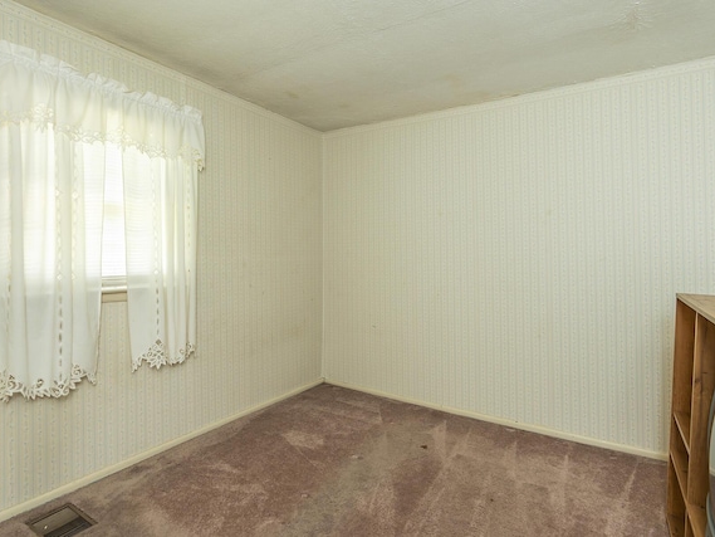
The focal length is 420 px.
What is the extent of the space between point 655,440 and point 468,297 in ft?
4.42

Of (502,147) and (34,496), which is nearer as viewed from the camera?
(34,496)

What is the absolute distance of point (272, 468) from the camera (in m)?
2.27

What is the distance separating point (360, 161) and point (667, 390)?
102 inches

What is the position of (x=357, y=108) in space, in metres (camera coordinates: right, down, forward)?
(0.00, -1.16, 3.07)

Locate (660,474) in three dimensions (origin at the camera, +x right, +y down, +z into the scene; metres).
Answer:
(1.59, 1.08, 2.19)

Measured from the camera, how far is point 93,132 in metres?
2.05

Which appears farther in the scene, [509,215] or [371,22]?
[509,215]

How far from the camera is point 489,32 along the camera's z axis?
2031 millimetres

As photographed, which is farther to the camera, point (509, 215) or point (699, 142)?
point (509, 215)

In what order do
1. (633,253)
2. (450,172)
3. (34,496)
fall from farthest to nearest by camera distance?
(450,172), (633,253), (34,496)

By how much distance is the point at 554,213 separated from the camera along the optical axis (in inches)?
105

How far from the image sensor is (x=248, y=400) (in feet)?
9.97

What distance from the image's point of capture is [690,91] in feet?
7.50

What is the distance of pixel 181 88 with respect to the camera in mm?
2534

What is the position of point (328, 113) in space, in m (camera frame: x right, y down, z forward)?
(-0.22, -1.17, 3.19)

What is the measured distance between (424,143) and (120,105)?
6.50 feet

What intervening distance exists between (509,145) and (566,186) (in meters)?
0.46

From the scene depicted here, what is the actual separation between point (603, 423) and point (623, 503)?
0.68 meters

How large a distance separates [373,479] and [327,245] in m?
2.03

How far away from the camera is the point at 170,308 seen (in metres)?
2.40

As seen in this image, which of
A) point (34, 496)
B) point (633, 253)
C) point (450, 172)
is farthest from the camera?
point (450, 172)

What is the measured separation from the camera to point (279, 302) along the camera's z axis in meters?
3.30
